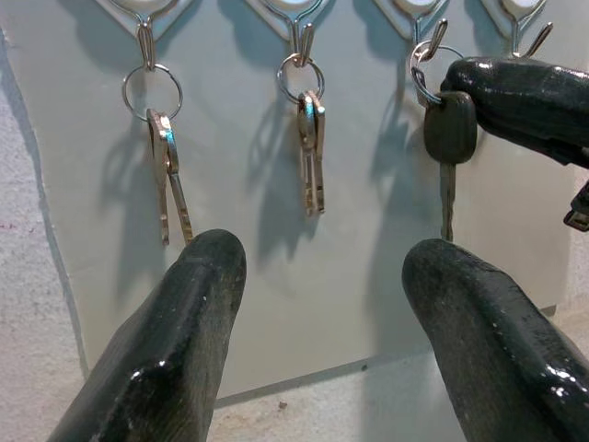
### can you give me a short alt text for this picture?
black gripper fingers in front of a pale panel with sets of keys hanging from hooks.

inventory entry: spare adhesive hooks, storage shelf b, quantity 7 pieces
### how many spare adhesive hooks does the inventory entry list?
the entry lists 7 pieces.

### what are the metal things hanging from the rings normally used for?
they're keys, normally used for opening and closing locks.

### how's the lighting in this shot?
it's lit well enough to see things clearly, with soft shadows on the panel and shiny highlights on the black fingers.

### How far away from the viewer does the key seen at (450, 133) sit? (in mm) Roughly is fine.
161 mm.

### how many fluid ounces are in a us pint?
16 us fluid ounces

